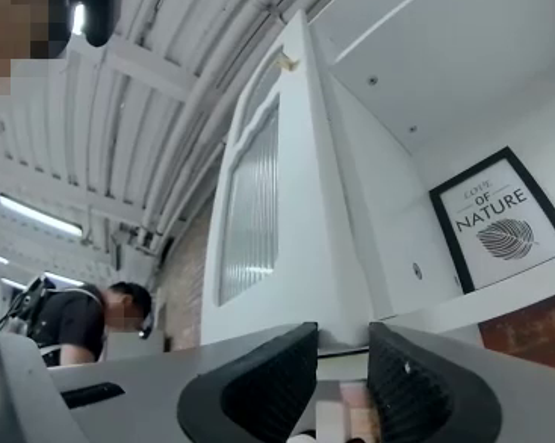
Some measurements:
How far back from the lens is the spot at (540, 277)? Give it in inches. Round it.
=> 2 in
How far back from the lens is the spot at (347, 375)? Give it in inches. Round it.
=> 5 in
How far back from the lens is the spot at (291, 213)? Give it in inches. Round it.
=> 6 in
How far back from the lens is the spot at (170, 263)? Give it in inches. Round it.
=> 111 in
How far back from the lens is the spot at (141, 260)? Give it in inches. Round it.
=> 129 in
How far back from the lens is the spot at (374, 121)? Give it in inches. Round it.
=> 12 in
